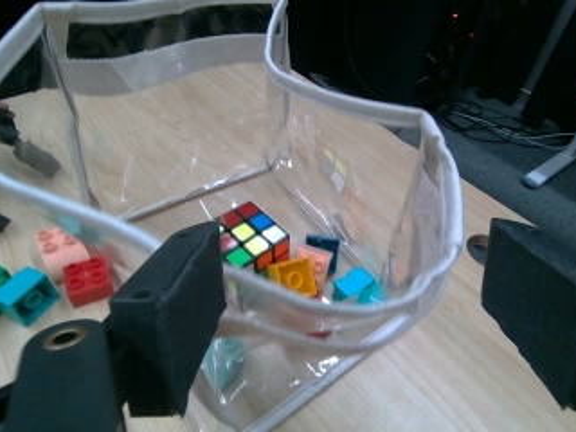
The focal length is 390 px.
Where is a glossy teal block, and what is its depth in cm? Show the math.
Location: (24, 297)
Endpoints: (11, 279), (41, 314)
Apparent size = √((41 - 11)² + (314 - 279)²) = 46 px
Real size ≈ 3.6 cm
Depth = focal length · real size / apparent size = 390 · 3.6 / 46 = 30.5 cm
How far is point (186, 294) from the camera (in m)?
0.074
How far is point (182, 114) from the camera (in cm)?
53.3
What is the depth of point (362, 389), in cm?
30.1
